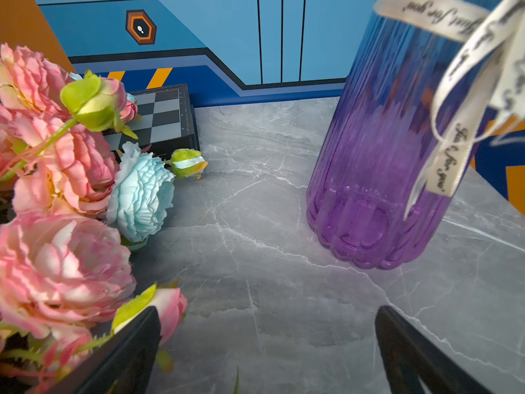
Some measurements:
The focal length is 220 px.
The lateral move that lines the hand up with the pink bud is 4.7 cm to the left.
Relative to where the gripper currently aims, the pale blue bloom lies 9.1 cm to the left and 1.5 cm up.
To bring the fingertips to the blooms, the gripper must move 10.3 cm to the left, 1.4 cm up and 1.7 cm forward.
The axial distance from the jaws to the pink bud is 1.0 cm.
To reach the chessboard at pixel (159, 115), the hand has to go left.
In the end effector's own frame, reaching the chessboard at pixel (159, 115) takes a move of 15.1 cm to the left, 3.9 cm up and 25.4 cm forward.
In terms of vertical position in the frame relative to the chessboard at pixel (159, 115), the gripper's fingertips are further down.
